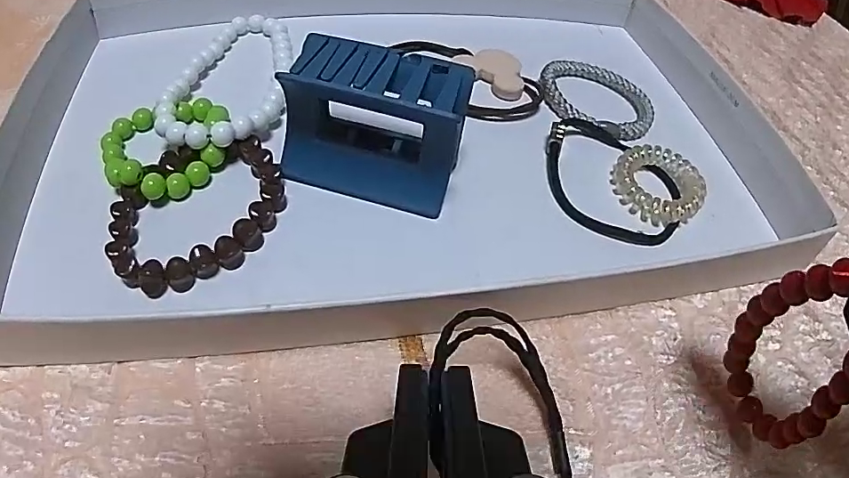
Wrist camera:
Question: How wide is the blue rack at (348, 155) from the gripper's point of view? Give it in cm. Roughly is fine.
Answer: 6

